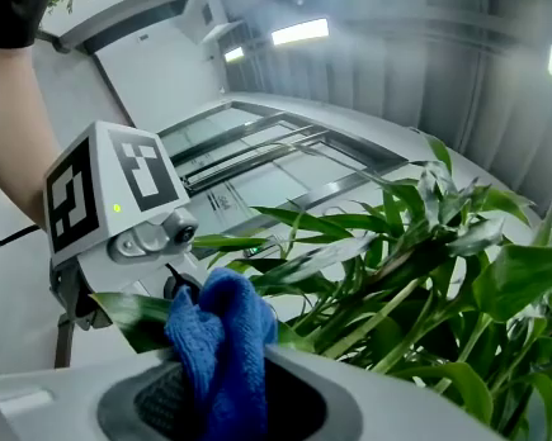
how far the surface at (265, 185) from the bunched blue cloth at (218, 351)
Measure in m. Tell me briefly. Around 1.397 metres.
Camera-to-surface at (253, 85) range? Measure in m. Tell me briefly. It's 4.195 metres away.
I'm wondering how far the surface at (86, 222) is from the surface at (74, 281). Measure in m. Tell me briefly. Estimated: 0.042 metres.
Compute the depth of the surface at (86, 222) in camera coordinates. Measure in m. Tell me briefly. Approximately 0.061 metres.
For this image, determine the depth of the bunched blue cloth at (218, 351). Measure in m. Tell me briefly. Roughly 0.069 metres from the viewpoint.
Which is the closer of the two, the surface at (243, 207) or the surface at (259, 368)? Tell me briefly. The surface at (259, 368).
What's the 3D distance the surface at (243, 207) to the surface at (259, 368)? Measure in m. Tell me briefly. Around 1.242 metres.
